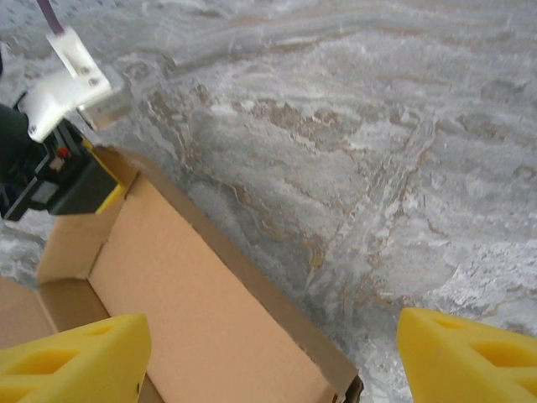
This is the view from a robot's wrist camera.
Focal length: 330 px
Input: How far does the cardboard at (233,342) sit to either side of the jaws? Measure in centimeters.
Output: Left: 2.9 cm
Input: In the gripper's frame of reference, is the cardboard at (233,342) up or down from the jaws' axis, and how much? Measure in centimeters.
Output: Down: 13.6 cm
